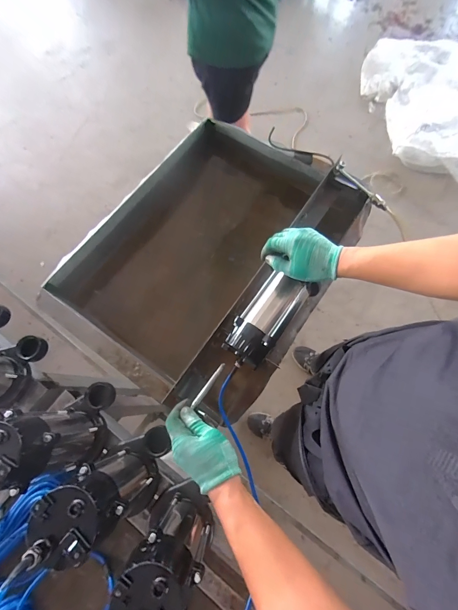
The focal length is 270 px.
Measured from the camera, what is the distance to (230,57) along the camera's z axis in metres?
1.026

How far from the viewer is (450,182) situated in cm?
163.4

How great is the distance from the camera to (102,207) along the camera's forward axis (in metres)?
1.672

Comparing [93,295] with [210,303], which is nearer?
[93,295]

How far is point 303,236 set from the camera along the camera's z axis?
1.570ft

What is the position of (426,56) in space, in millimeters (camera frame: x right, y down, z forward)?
(1330, -1669, 1849)

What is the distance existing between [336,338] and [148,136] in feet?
5.470

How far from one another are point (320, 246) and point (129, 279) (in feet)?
1.916

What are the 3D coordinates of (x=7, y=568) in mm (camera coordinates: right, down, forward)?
(-409, 486, 502)

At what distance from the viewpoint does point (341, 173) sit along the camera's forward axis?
2.389ft

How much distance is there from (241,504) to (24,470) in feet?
1.024

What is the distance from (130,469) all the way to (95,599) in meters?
0.242

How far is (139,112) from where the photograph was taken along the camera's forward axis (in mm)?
1728

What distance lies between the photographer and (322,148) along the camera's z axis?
1786mm

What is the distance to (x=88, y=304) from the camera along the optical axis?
774 millimetres

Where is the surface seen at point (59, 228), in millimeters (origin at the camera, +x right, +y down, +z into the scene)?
(-993, -449, 1628)

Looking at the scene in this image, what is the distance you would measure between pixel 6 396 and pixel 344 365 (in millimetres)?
689

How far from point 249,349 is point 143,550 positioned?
32.5 centimetres

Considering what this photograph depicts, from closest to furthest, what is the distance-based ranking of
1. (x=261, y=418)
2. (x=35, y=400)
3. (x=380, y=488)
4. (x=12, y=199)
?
(x=380, y=488)
(x=35, y=400)
(x=261, y=418)
(x=12, y=199)

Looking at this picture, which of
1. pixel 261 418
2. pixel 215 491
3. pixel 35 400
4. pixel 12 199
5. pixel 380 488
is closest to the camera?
pixel 380 488

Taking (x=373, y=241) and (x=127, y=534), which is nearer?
(x=127, y=534)

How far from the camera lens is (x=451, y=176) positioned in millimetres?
1623

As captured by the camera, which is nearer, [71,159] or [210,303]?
[210,303]
